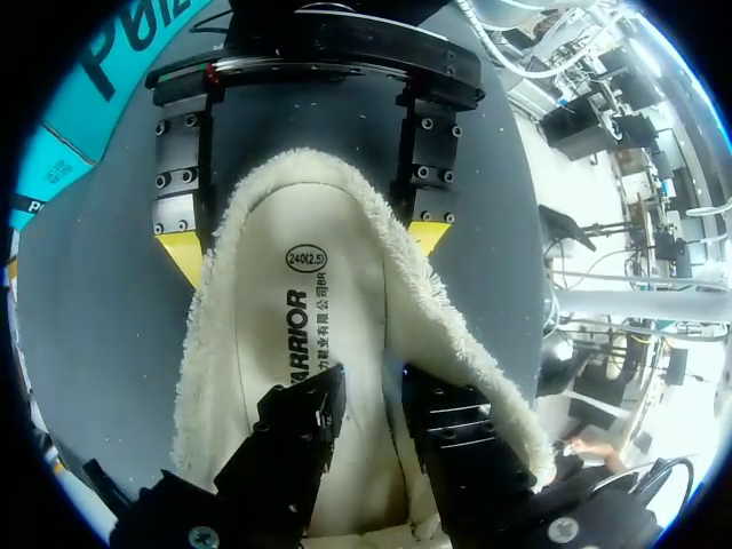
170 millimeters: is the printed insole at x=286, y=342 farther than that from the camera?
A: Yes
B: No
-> B
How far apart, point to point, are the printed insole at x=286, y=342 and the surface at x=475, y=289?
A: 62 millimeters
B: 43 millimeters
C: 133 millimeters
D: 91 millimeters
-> C
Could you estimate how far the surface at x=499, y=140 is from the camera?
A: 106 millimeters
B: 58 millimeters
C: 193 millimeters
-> C
